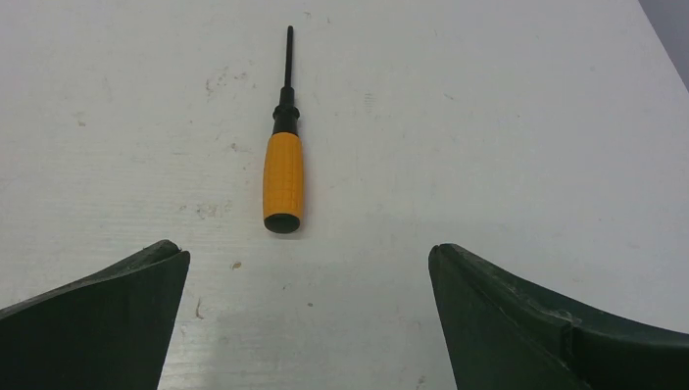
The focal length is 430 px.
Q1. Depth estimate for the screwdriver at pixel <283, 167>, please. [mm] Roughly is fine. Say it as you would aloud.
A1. two hundred twenty-three millimetres

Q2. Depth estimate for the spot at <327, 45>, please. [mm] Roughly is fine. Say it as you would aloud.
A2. two hundred ninety-nine millimetres

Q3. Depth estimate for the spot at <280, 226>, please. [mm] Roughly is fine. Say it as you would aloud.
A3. two hundred eighteen millimetres

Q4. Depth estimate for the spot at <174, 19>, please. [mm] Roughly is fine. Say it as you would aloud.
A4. two hundred ninety-four millimetres

